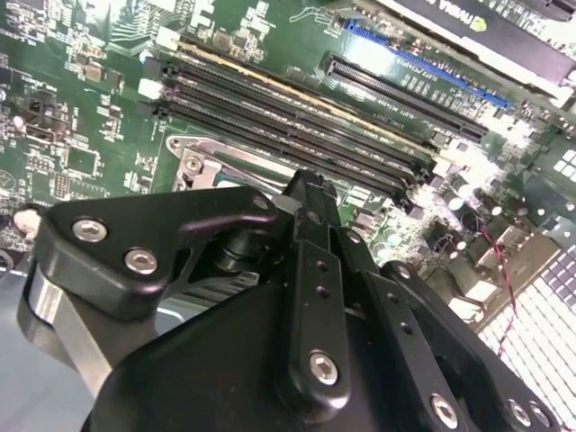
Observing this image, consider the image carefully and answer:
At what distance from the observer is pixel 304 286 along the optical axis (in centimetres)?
8.1

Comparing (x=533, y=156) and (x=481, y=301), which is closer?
(x=533, y=156)

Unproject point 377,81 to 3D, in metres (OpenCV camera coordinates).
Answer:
(0.043, -0.062, 0.166)

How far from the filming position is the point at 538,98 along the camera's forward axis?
0.367 ft

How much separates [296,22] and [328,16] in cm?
1.5

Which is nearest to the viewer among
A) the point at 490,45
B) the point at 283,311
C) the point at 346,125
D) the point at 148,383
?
the point at 148,383

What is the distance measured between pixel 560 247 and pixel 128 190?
0.796ft

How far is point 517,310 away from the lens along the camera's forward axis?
20.5cm

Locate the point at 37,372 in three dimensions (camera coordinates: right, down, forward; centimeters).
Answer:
(-13.2, 8.4, 18.7)

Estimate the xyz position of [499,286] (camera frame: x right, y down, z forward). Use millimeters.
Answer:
(130, 44, 216)

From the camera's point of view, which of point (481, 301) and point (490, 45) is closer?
point (490, 45)

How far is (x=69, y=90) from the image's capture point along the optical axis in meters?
0.175

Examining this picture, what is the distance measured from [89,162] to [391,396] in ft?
0.627

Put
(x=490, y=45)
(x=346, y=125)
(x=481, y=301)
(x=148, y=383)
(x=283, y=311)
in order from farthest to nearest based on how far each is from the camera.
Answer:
(x=481, y=301), (x=346, y=125), (x=490, y=45), (x=283, y=311), (x=148, y=383)

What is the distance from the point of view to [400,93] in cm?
16.9

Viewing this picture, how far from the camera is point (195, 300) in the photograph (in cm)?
24.8

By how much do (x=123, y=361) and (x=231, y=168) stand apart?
14.5 cm

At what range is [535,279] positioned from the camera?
199 mm

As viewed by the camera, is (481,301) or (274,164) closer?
(274,164)

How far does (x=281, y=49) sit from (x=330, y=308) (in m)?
0.133

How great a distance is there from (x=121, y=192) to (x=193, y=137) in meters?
0.057

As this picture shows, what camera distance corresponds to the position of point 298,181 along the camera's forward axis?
150 mm

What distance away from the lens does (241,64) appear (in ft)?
0.550
